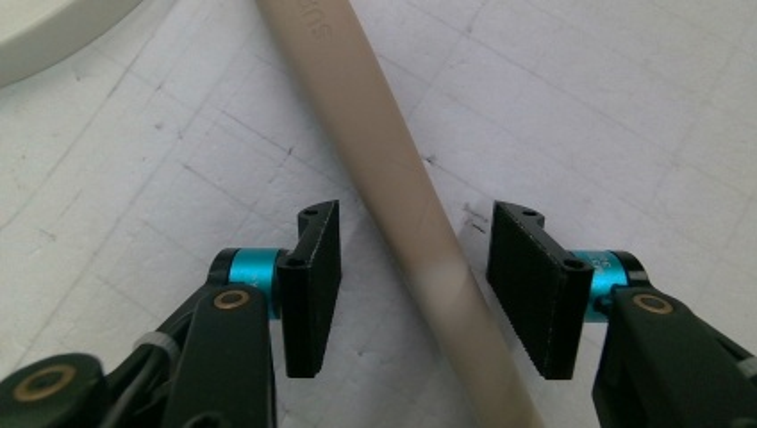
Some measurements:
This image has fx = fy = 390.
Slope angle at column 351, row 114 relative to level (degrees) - 3°
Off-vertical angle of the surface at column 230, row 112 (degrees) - 90°
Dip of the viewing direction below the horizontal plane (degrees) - 83°
